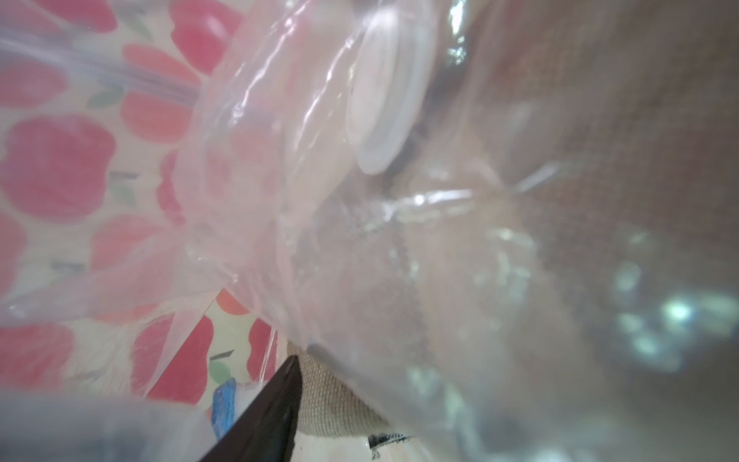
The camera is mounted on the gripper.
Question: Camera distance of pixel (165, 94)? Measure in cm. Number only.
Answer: 55.8

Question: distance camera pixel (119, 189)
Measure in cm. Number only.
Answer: 50.5

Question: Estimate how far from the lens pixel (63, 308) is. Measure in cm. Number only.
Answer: 43.7

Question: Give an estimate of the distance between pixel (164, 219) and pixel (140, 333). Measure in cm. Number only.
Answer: 20.9

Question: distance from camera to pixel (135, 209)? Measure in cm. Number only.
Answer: 51.3

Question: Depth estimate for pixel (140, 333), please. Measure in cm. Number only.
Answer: 48.5

